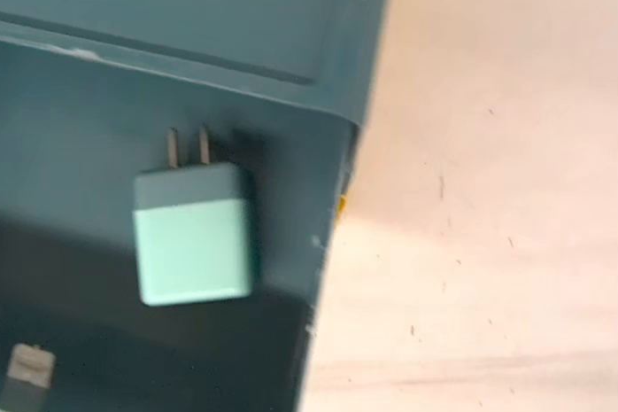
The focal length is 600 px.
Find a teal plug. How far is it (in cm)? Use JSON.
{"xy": [190, 202], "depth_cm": 21.6}
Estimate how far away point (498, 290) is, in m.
0.37
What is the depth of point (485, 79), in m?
0.41
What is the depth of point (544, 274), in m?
0.37
